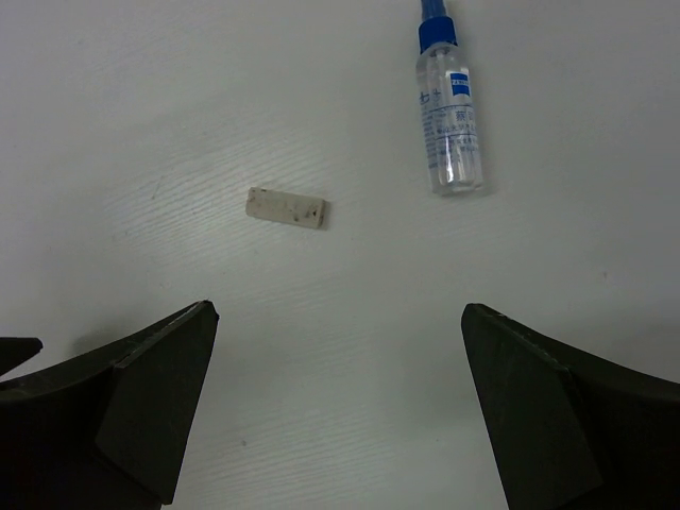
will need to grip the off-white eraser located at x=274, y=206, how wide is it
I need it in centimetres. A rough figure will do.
My estimate is 2 cm.

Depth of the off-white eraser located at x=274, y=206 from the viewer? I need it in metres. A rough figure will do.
About 0.29 m.

